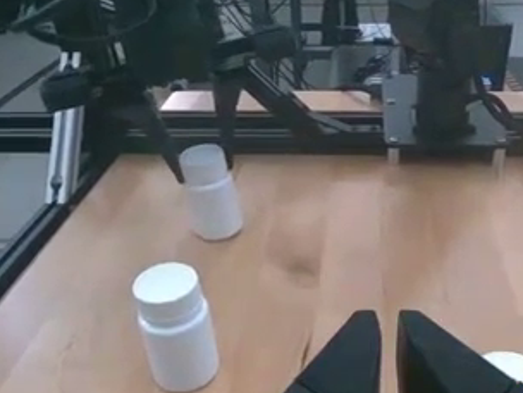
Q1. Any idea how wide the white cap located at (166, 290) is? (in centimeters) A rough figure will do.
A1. About 3 cm across.

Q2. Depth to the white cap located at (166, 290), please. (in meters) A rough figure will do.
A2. Close to 0.30 m.

